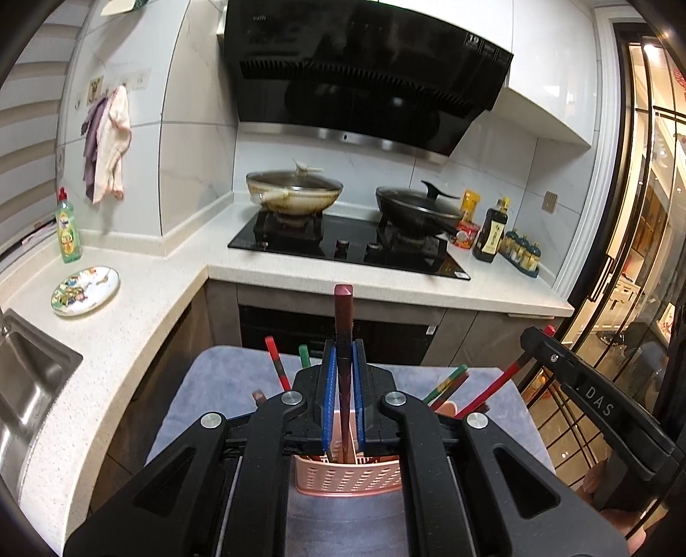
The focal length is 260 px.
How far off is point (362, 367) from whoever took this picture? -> 3.9 in
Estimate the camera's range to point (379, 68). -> 24.0 in
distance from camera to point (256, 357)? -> 18.8 in
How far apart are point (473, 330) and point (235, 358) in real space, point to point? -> 28.0 in
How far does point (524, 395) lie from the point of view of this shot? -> 41.8 in
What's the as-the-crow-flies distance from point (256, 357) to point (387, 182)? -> 36.6 in
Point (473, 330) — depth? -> 30.7 in
